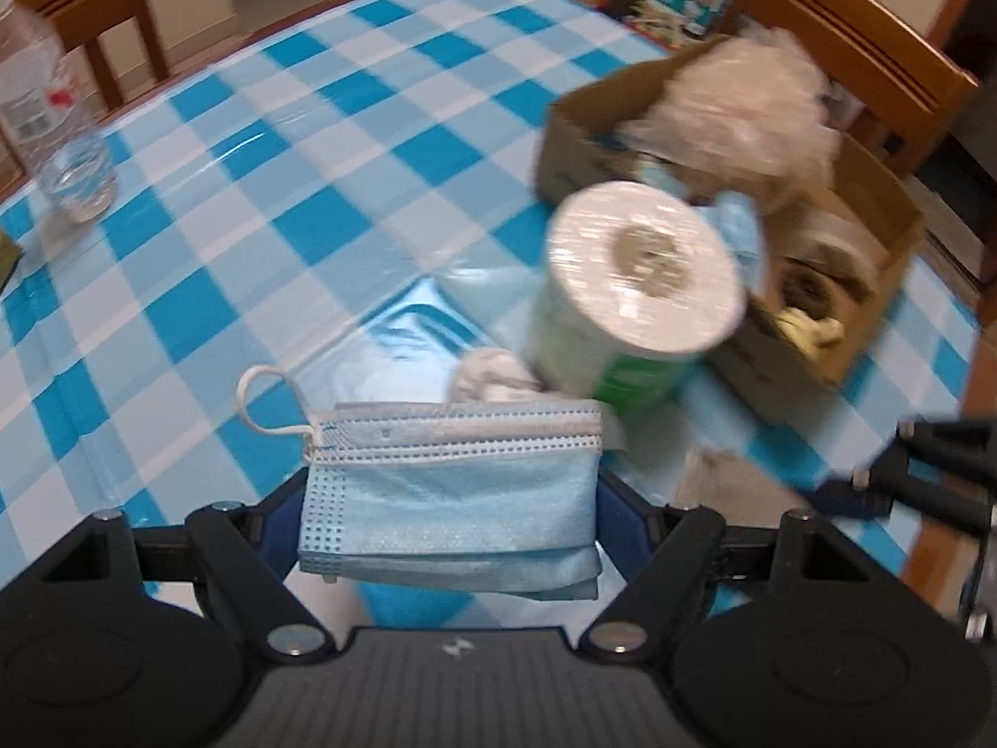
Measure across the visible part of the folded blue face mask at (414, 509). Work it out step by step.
Physical span ≈ 4.4 cm
Endpoints: (407, 585), (426, 404)
Span in pixels = sqrt((426 - 407)^2 + (585 - 404)^2) = 182 px
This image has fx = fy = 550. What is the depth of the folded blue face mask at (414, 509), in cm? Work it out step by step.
Distance = focal length * physical span / span in pixels = 550 * 4.4 / 182 = 13.3 cm
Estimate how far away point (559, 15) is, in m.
0.52
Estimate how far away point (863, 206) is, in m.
0.38
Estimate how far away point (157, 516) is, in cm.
27.1
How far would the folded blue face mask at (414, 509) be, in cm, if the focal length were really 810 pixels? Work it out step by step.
Distance = focal length * physical span / span in pixels = 810 * 4.4 / 182 = 19.6 cm
